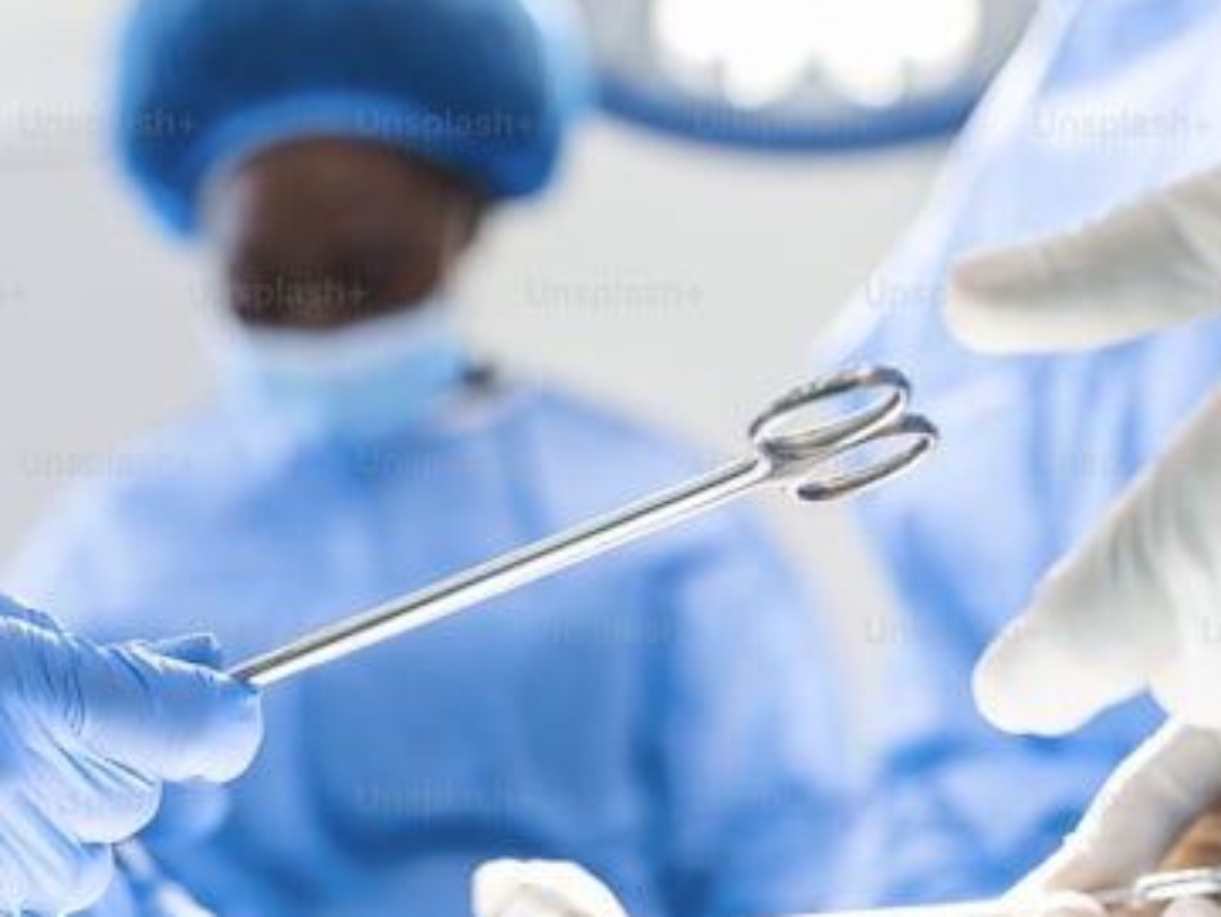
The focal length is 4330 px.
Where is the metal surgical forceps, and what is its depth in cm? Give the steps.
Location: (782, 455)
Opposite edges: (120, 847), (911, 387)
Size in the image = sqrt((911 - 120)^2 + (847 - 387)^2) = 915 px
Physical size: about 25.4 cm
Depth = focal length * physical size / size in the image = 4330 * 25.4 / 915 = 120.2 cm
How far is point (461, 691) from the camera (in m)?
1.859
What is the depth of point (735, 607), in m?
1.916
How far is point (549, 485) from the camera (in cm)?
193.7
